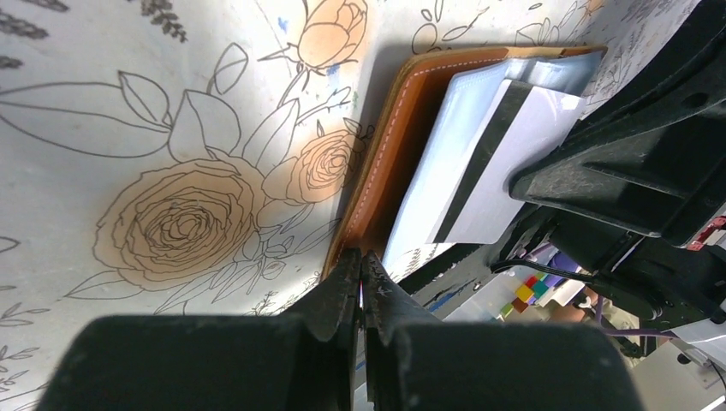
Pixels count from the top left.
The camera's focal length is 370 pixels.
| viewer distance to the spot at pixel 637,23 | 20.8cm |
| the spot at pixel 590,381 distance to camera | 3.0cm |
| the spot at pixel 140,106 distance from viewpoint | 6.5cm |
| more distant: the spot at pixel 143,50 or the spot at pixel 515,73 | The spot at pixel 515,73 |
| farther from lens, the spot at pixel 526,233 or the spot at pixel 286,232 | The spot at pixel 526,233 |
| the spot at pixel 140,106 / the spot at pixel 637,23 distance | 25.7cm |
